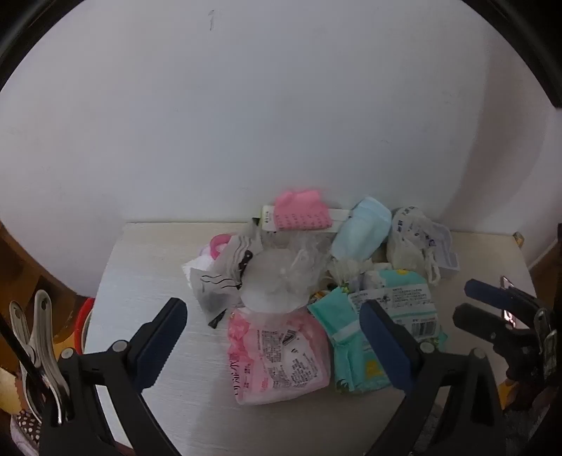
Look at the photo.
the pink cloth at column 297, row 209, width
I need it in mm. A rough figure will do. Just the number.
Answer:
79
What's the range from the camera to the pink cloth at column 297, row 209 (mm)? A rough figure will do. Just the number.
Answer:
300
